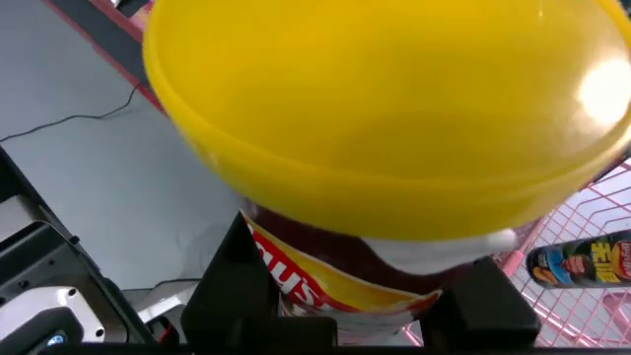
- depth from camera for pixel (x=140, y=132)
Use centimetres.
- ~137.0 cm.
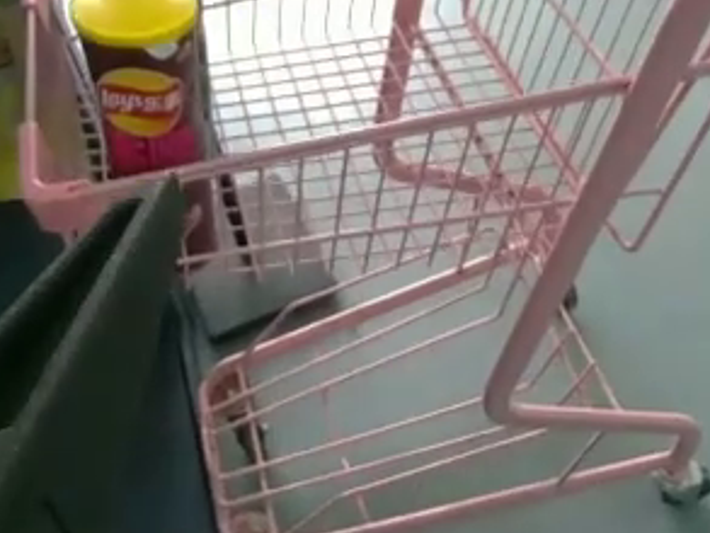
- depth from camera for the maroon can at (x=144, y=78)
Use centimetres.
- ~45.0 cm.
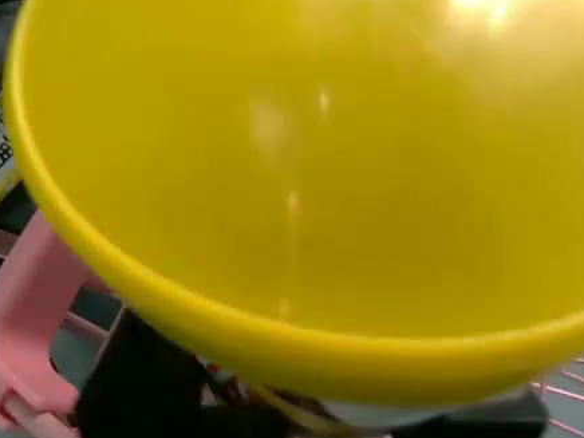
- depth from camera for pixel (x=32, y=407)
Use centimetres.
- ~11.9 cm.
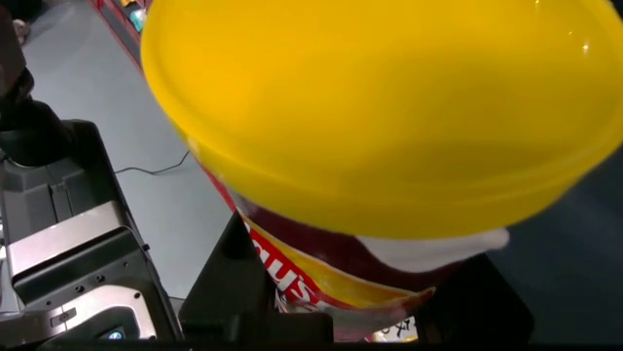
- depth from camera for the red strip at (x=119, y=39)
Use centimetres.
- ~185.8 cm.
